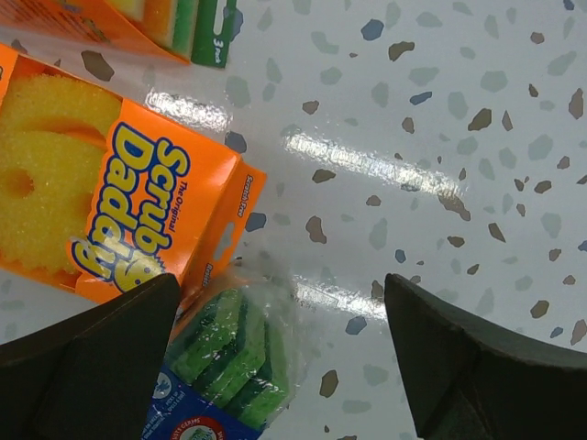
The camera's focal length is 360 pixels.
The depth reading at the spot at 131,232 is 18 cm.
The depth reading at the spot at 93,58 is 21 cm.
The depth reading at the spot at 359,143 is 23 cm.
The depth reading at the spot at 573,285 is 26 cm.
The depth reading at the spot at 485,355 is 7 cm.
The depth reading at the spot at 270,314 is 23 cm.
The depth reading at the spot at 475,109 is 24 cm.
